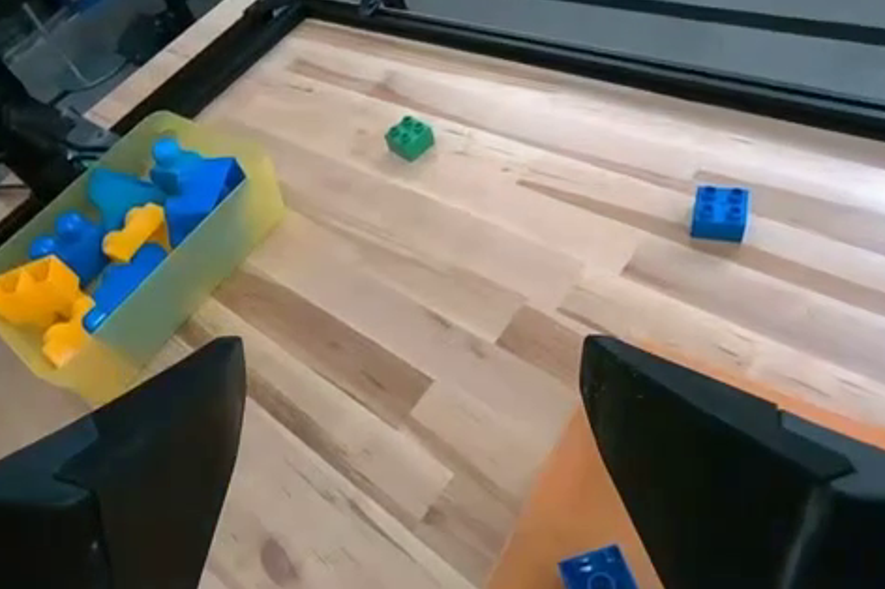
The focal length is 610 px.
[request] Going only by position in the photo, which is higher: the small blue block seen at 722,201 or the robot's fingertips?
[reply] The small blue block seen at 722,201 is higher in the photo.
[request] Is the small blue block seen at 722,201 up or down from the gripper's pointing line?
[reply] It's down.
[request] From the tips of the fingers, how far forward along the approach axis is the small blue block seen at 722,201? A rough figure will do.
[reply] Close to 310 millimetres.
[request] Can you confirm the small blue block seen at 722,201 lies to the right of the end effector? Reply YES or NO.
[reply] YES
